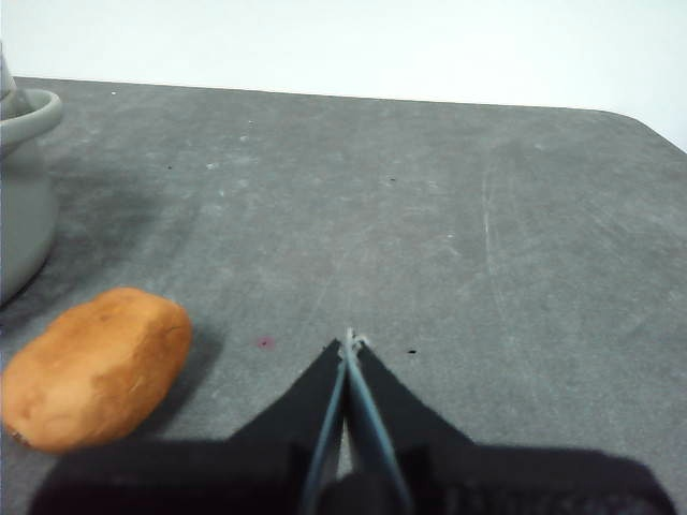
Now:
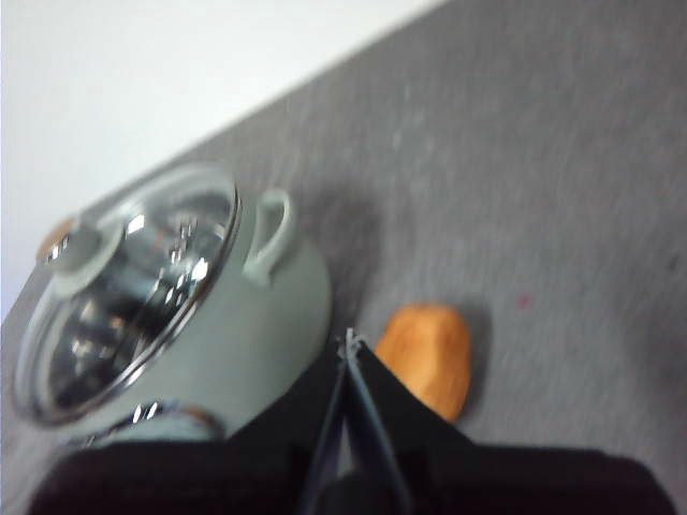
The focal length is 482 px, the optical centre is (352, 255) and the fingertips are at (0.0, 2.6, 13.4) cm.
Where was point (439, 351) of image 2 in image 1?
[148, 338]
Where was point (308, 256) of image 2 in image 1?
[42, 196]
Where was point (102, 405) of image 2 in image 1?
out of view
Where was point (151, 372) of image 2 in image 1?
out of view
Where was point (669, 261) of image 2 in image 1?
[411, 347]
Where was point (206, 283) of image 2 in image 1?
out of view
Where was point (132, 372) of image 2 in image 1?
out of view
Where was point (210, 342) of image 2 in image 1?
out of view
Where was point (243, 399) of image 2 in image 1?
out of view
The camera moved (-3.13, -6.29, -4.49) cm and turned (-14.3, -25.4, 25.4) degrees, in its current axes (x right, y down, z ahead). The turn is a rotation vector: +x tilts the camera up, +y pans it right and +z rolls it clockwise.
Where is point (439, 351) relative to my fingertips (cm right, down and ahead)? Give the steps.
Match in image 1: (148, 338)
Lens distortion: small
With the camera's turn undone = (148, 338) rotated by (14.3, 25.4, -25.4) degrees = (393, 245)
Shift in y = 245 - 351 = -106 px
Pixels from centre = 245 - 255 = -10 px
Depth = (focal length × move down - pixels from centre × move ahead) / shift = (482 × (-6.29) - (-10) × (-4.49)) / (-106) = (-3031.78 - 44.9) / (-106) = -3076.68 / (-106) = 29.0 cm
Right of the camera = (x - centre x) × depth / focal length = (439 - 352) × 29.0 / 482 = 5.2 cm
Down from the camera = (y - centre y) × depth / focal length = (351 - 255) × 29.0 / 482 = 5.8 cm
Offset = (right, down, depth) - fingertips = (5.2, 5.8, 29.0) - (0.0, 2.6, 13.4) = (5.2, 3.2, 15.6) cm
Between the fingers? no
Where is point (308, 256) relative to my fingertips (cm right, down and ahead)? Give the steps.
Match in image 1: (42, 196)
Lens distortion: small
With the camera's turn undone = (42, 196) rotated by (14.3, 25.4, -25.4) degrees = (260, 170)
Shift in y = 170 - 256 = -86 px
Pixels from centre = 170 - 255 = -85 px
Depth = (focal length × move down - pixels from centre × move ahead) / shift = (482 × (-6.29) - (-85) × (-4.49)) / (-86) = (-3031.78 - 381.65) / (-86) = -3413.43 / (-86) = 39.7 cm
Right of the camera = (x - centre x) × depth / focal length = (308 - 352) × 39.7 / 482 = -3.6 cm
Down from the camera = (y - centre y) × depth / focal length = (256 - 255) × 39.7 / 482 = 0.1 cm
Offset = (right, down, depth) - fingertips = (-3.6, 0.1, 39.7) - (0.0, 2.6, 13.4) = (-3.6, -2.5, 26.3) cm
Between the fingers? no
